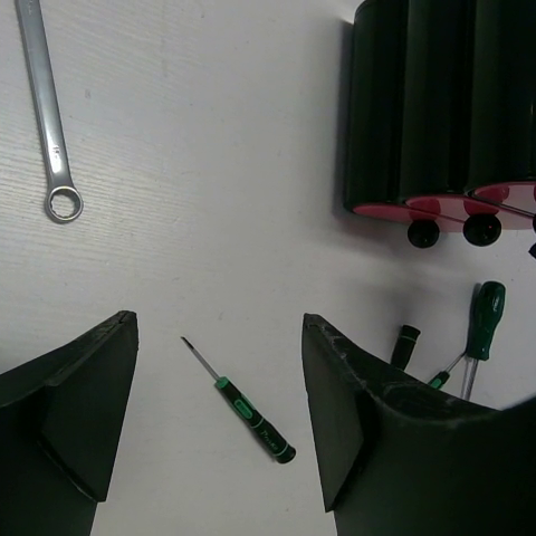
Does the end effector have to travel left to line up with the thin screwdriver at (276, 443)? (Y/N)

N

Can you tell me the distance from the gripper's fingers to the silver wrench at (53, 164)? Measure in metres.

0.196 metres

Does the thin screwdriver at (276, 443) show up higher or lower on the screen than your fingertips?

lower

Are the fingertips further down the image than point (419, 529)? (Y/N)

N

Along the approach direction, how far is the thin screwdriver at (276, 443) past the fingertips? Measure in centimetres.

4.0 centimetres

